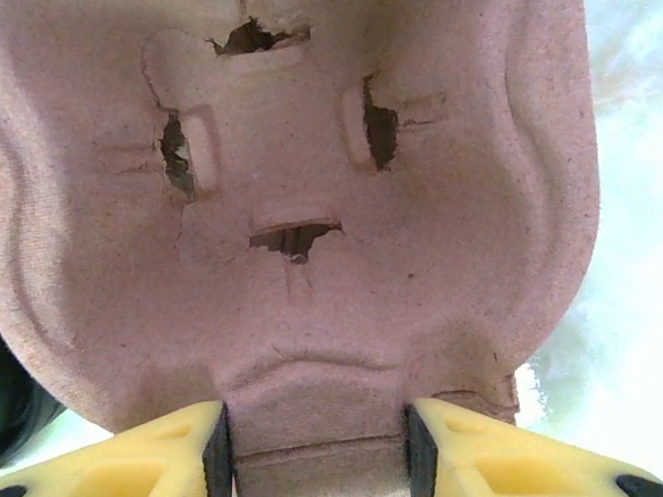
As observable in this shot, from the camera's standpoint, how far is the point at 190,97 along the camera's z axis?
108 mm

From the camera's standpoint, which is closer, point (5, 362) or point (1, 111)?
point (1, 111)

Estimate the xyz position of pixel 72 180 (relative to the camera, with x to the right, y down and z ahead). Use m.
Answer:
(-0.045, -0.012, 0.087)

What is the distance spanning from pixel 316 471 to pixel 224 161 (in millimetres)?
65

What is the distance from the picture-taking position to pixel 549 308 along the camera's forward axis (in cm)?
9.1

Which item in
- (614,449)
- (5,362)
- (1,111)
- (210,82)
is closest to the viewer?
(1,111)

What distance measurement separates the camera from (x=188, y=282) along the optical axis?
0.345 feet

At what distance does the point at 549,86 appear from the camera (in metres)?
0.08

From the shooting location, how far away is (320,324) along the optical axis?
3.83 inches

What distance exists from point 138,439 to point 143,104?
0.210 feet

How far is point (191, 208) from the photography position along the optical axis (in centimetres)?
11.1

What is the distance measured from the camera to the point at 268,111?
0.11m

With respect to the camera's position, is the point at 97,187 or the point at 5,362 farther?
the point at 5,362

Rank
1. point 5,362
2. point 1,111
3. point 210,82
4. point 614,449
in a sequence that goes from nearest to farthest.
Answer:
point 1,111 → point 210,82 → point 5,362 → point 614,449

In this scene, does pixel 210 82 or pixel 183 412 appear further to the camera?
pixel 210 82

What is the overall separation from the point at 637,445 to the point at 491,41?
0.536ft

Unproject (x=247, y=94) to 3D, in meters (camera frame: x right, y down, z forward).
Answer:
(-0.019, -0.034, 0.112)

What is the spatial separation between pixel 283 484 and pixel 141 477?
2.8 centimetres

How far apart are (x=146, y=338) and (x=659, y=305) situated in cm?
16.2

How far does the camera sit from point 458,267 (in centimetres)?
10.0

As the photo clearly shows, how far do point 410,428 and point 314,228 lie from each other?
4.8 cm

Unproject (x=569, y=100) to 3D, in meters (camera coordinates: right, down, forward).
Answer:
(0.039, -0.024, 0.084)

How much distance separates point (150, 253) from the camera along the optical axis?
0.336ft
